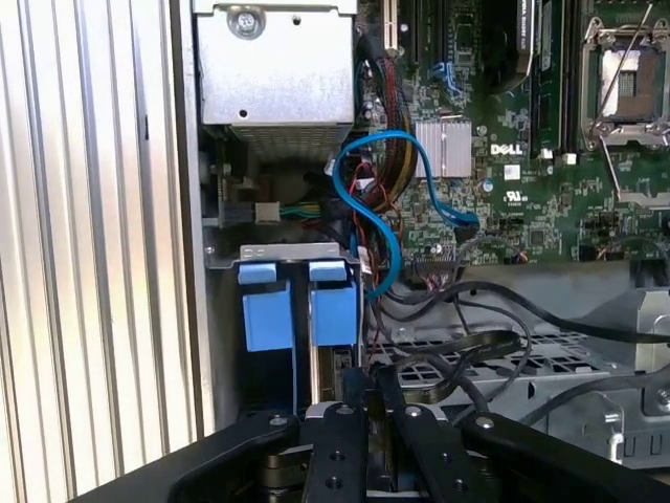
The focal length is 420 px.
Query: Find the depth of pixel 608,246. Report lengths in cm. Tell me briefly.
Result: Looks like 34.6 centimetres.
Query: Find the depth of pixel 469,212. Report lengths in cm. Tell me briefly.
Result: Looks like 33.0 centimetres.
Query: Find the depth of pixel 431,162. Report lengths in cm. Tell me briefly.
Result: Looks like 31.6 centimetres.
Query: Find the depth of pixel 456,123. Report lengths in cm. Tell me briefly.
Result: Looks like 31.7 centimetres.
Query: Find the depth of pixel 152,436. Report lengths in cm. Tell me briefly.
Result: Looks like 34.1 centimetres.
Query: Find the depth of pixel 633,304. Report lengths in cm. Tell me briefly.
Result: Looks like 27.3 centimetres.
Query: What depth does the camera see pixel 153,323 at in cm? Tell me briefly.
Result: Roughly 33.4 centimetres.
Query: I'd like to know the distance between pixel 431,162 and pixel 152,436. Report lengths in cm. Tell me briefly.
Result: Looks like 31.6 centimetres.
